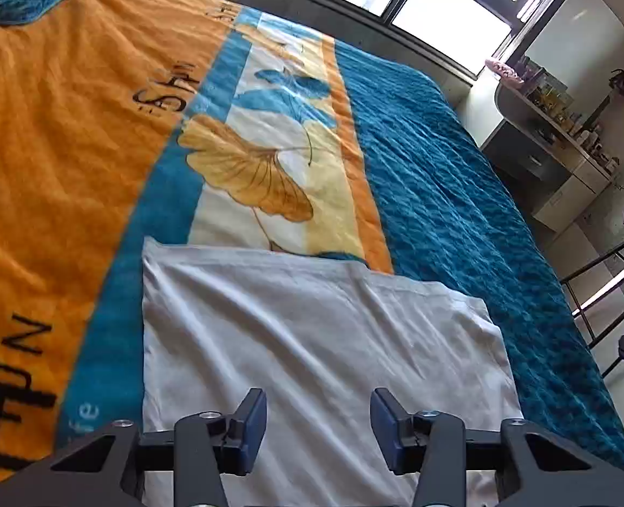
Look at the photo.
**Guess how far point <460, 222> is from the lens.
A: 31.8 cm
B: 147.3 cm
C: 68.4 cm**
C

**What's the distance to point <293, 370> from the camera position?
A: 32.4 cm
B: 10.5 cm
C: 6.0 cm
D: 18.4 cm**
A

**in the picture how much farther away point <294, 419> is than point <257, 496>
A: 11.5 cm
B: 5.4 cm
C: 24.5 cm**
B

**Roughly how much farther back than point <587, 446> is point <451, 145>?
A: 38.7 cm
B: 17.6 cm
C: 26.1 cm
D: 57.3 cm**
D

